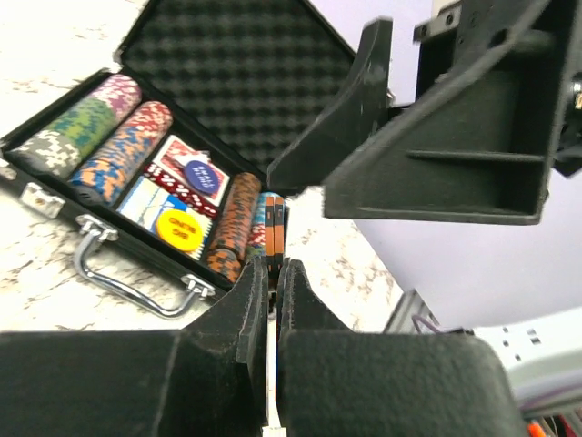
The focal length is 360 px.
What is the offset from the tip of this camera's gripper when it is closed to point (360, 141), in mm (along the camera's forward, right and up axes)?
(63, 46, 67)

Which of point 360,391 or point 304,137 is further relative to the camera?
point 304,137

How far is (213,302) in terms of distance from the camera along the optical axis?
379mm

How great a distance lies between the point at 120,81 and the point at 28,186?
0.588 ft

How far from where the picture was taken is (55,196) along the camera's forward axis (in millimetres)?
289

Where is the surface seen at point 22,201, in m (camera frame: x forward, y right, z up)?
(0.302, -0.233, 0.018)

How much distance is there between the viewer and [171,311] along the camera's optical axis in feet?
1.099

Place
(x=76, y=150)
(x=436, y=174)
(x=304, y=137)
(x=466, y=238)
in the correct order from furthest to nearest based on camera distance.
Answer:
(x=466, y=238) > (x=76, y=150) > (x=304, y=137) > (x=436, y=174)

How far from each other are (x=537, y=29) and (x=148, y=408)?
16.0 cm

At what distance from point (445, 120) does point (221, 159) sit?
1.268ft

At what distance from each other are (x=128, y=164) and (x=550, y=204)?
2.161 ft

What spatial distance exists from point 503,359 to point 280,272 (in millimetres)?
388

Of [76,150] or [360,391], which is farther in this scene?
[76,150]

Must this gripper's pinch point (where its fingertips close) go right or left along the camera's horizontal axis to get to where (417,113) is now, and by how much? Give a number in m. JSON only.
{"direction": "right", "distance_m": 0.050}

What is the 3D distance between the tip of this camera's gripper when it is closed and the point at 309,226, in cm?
47.4

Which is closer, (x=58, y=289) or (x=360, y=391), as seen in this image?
(x=360, y=391)

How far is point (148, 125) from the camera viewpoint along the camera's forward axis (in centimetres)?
39.5

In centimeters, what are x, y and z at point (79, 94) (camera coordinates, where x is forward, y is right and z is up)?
(36.0, -21.9, 13.1)

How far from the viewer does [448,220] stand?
0.433 feet

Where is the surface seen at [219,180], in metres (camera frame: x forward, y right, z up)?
(0.453, -0.095, 0.054)

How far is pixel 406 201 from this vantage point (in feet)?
0.423

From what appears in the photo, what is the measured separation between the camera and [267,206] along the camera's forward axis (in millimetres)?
136

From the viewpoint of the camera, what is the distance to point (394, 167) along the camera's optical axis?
0.125m

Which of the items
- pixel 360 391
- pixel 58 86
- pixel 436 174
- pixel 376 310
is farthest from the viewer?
pixel 376 310

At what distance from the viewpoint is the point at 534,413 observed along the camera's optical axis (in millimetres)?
683

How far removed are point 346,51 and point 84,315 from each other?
0.401 metres

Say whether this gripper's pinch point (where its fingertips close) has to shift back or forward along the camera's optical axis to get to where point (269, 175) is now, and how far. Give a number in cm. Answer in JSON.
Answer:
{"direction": "forward", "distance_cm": 5.2}
